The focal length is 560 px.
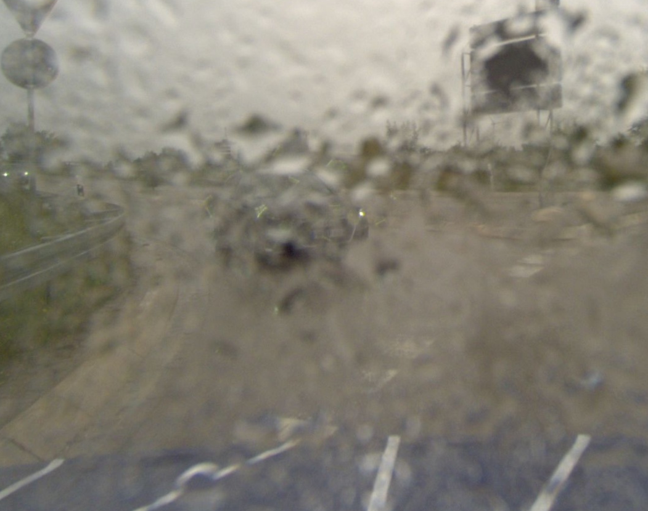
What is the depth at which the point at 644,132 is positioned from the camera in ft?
75.5

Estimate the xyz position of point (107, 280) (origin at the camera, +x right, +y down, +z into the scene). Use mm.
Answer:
(-2756, 268, 7939)

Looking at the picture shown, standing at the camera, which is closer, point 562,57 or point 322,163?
point 562,57

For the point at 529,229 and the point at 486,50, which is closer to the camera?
the point at 529,229

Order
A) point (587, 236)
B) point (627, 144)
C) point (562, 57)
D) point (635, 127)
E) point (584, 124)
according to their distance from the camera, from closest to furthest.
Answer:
point (587, 236) → point (562, 57) → point (635, 127) → point (627, 144) → point (584, 124)

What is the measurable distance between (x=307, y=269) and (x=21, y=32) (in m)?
4.75

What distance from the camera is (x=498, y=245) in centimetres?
971

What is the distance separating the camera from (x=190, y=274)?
9.26m

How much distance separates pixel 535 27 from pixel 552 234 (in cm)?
478

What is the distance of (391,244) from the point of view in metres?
10.4

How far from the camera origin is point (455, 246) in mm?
9808

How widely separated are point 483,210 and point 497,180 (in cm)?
1313

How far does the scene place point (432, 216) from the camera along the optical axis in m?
12.8

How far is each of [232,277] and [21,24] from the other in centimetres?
417

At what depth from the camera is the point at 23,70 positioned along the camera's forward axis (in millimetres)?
6698

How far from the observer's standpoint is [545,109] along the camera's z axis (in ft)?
36.2

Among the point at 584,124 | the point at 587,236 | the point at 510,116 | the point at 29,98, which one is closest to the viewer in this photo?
the point at 29,98

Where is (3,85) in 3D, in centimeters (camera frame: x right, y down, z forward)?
(-363, -198, 673)

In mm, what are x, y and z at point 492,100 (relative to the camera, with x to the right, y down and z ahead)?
(3925, -3526, 12204)

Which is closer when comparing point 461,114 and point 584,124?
point 461,114

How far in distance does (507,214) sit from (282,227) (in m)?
6.05

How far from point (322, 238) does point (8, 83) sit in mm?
4329

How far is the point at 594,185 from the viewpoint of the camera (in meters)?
21.6
